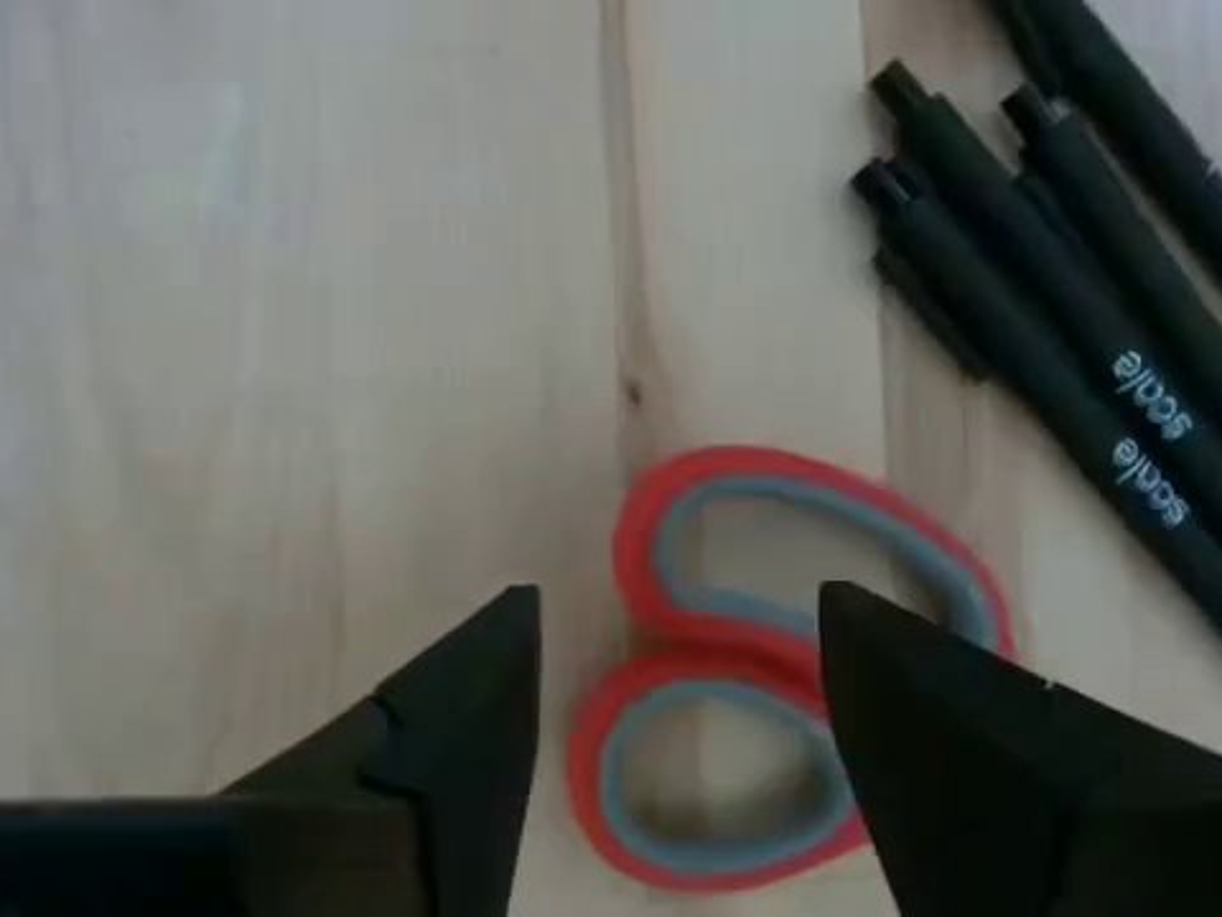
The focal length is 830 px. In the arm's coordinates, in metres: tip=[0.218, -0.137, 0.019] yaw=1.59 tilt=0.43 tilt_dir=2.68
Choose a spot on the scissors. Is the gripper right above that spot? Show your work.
Scissors: pixel (734, 658)
Where the gripper would land: (622, 585)
Offset right in the image ~ 0.020 m
Offset up in the image ~ -0.014 m
Image right, in the arm's axes = (cos(yaw), sin(yaw)) = (cos(1.59), sin(1.59)) = (-0.019, 1.000)
Image up, in the arm's axes = (-sin(yaw), cos(yaw)) = (-1.000, -0.019)
Move = offset right * image right + offset up * image up = 0.020 * (-0.019, 1.000) + (-0.014) * (-1.000, -0.019) = (0.014, 0.020) m
Target = tip + move = (0.218, -0.137) + (0.014, 0.020) = (0.232, -0.117) m
Distance to move = sqrt(0.014**2 + 0.020**2) = 0.024 m
Lined up (within 0.02 m)? 0.024 >= 0.02, so no
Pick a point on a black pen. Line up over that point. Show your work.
Black pen: pixel (1103, 334)
Where the gripper would land: (622, 585)
Offset right in the image ~ 0.092 m
Offset up in the image ~ 0.044 m
Image right, in the arm's axes = (cos(yaw), sin(yaw)) = (cos(1.59), sin(1.59)) = (-0.019, 1.000)
Image up, in the arm's axes = (-sin(yaw), cos(yaw)) = (-1.000, -0.019)
Move = offset right * image right + offset up * image up = 0.092 * (-0.019, 1.000) + 0.044 * (-1.000, -0.019) = (-0.046, 0.091) m
Target = tip + move = (0.218, -0.137) + (-0.046, 0.091) = (0.172, -0.046) m
Distance to move = sqrt((-0.046)**2 + 0.091**2) = 0.102 m
Lined up before moving (within 0.02 m)? 0.102 >= 0.02, so no
